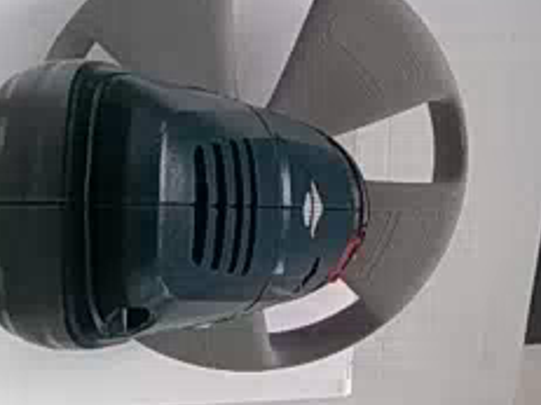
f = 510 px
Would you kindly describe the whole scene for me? A dark, rounded plastic housing with a row of vent slots and a small pale logo reaches in from the left. Behind it is a grey, spoked, wheel-like round object with openings, set against a pale surface.
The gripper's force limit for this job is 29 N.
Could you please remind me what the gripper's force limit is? It is 29 N.
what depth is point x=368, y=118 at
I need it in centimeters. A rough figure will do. 31 cm
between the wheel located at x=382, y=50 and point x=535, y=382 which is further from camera point x=535, y=382
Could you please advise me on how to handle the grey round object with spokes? It would be best to grip it by its outer rim or a spoke, keeping clear of the dark housing in front of it.
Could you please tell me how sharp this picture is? The picture is rather soft and blurry, with fine details smeared.
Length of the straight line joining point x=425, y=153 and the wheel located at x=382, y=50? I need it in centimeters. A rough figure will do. 80 cm
